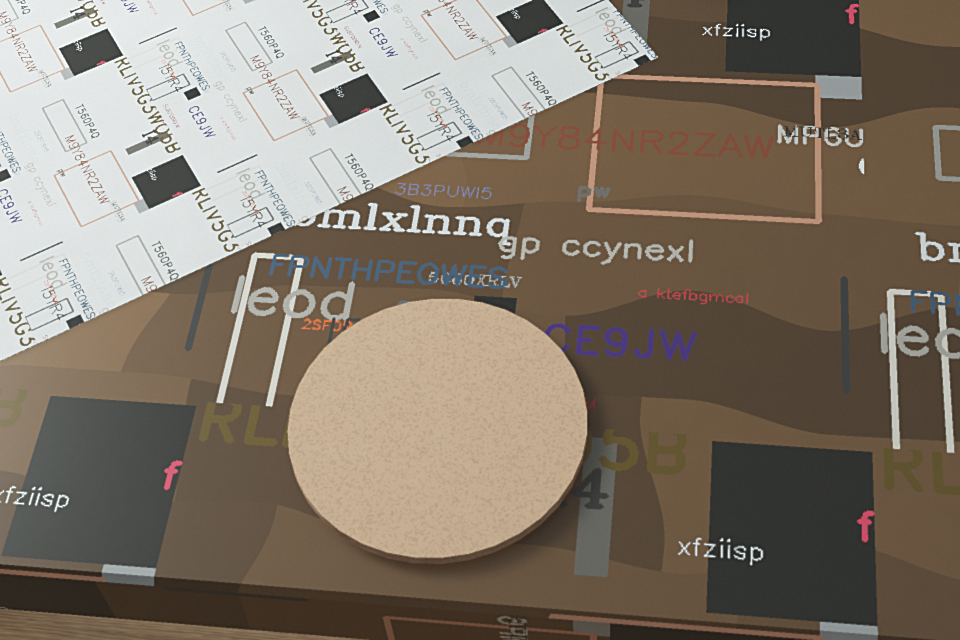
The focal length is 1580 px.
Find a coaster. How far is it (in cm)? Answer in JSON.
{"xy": [438, 431], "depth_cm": 46.3}
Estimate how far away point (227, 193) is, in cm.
52.4
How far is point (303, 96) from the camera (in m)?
0.546
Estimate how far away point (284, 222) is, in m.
0.516
